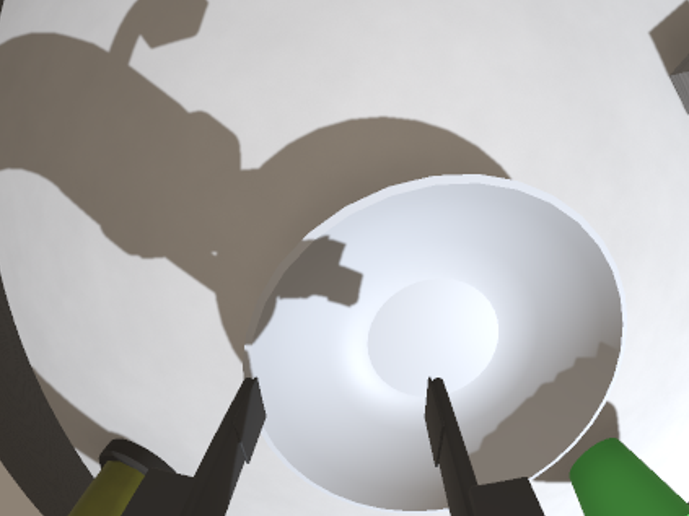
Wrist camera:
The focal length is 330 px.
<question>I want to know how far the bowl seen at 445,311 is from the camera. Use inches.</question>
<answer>Around 6.3 inches</answer>
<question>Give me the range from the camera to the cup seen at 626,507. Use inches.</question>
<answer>Around 4.6 inches</answer>
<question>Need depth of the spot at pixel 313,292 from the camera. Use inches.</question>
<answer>Around 5.5 inches</answer>
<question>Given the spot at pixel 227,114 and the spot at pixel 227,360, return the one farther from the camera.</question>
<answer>The spot at pixel 227,360</answer>
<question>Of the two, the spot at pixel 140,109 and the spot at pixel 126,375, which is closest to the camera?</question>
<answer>The spot at pixel 140,109</answer>
